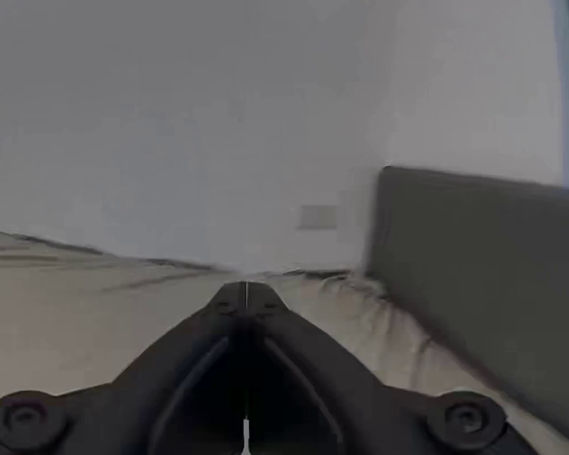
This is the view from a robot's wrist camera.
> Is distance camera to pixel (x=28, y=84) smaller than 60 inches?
Yes
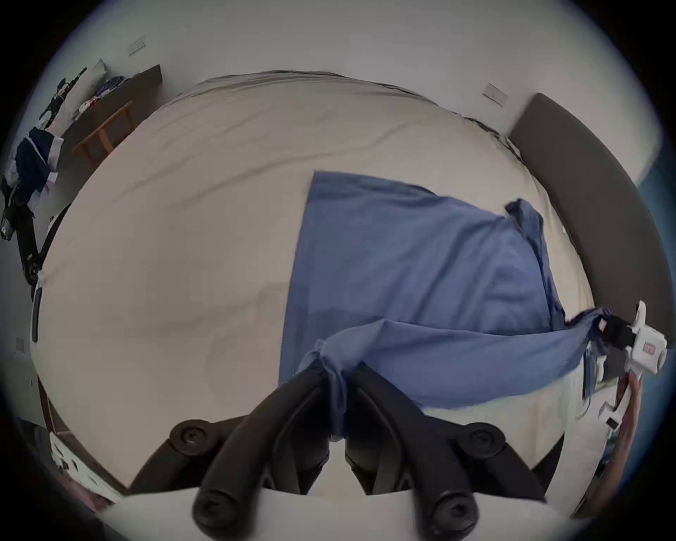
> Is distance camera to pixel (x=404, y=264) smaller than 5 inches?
No
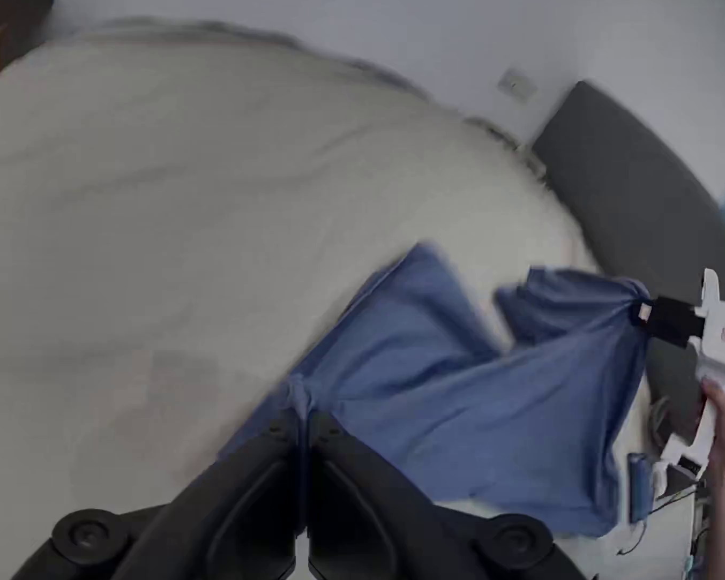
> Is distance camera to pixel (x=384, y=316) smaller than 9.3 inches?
No
